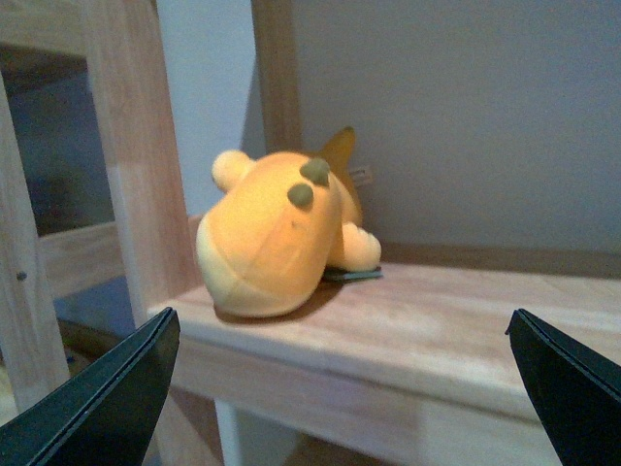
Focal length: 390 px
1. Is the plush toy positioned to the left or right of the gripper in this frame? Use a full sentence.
In this image, the plush toy sits on the gripper's left.
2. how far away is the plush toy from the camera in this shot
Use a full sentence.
The range from the camera to the plush toy is 26.6 centimeters.
